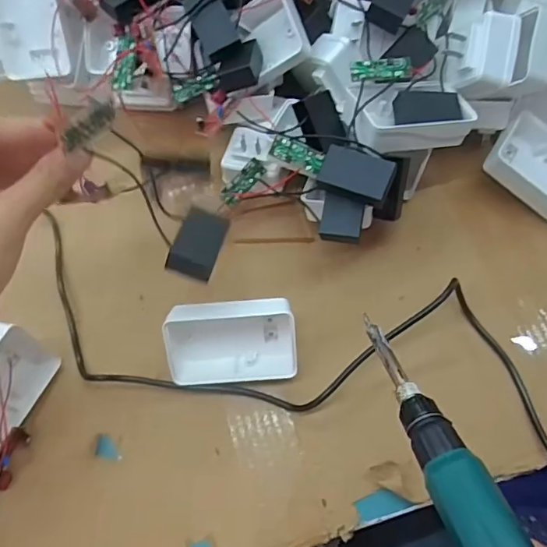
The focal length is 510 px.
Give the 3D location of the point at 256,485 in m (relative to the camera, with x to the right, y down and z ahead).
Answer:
(-0.012, 0.146, 0.351)

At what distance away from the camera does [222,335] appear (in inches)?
14.94

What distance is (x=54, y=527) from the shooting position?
34.3 cm

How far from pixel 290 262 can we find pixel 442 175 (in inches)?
6.03

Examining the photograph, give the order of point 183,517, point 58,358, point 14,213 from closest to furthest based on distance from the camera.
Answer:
point 14,213, point 183,517, point 58,358

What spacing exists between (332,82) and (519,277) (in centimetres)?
21.5

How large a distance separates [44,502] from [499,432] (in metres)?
0.32

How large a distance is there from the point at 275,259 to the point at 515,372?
19.8cm

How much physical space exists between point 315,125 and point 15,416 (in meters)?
0.30

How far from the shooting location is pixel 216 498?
0.35 metres

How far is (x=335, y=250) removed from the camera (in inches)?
16.48

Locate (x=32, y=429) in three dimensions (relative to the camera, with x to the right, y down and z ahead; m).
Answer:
(-0.172, 0.111, 0.363)

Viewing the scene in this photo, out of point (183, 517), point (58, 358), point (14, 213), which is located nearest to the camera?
point (14, 213)

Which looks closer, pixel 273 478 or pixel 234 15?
pixel 273 478

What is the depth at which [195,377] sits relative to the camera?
14.53 inches

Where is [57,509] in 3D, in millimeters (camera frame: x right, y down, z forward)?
(-147, 161, 347)

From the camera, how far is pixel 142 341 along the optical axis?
39.5 centimetres

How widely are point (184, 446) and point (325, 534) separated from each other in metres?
0.11

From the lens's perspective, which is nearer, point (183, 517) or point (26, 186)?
point (26, 186)

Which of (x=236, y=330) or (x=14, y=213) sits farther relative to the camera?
(x=236, y=330)

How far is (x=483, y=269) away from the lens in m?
0.41

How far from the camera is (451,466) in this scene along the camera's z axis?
215 mm

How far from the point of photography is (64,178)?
272 mm
